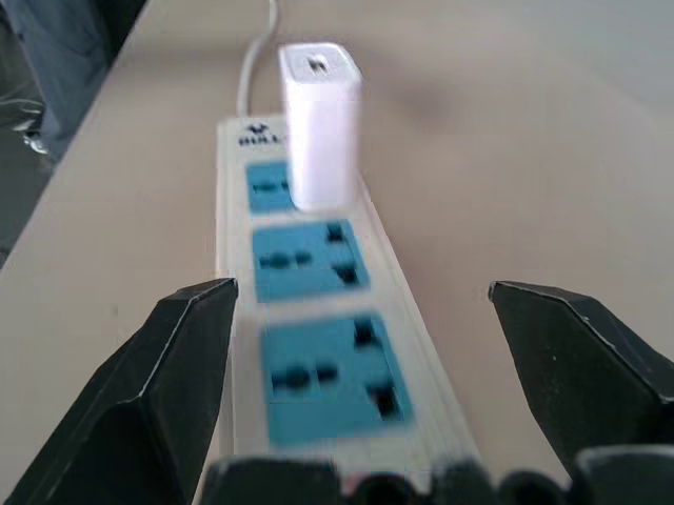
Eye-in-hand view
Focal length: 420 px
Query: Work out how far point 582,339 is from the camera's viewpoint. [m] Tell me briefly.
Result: The z-distance from the camera to point 582,339 is 0.070 metres.
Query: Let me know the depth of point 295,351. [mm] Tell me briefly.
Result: Point 295,351 sits 121 millimetres from the camera.
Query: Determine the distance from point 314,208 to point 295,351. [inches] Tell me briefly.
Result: Between point 314,208 and point 295,351, the distance is 2.6 inches.
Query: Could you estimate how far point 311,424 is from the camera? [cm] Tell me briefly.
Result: Along the camera's viewing axis, point 311,424 is 10.7 centimetres out.
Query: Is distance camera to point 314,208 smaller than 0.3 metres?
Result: Yep
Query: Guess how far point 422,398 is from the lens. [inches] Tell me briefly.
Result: Relative to the camera, point 422,398 sits at a depth of 4.5 inches.
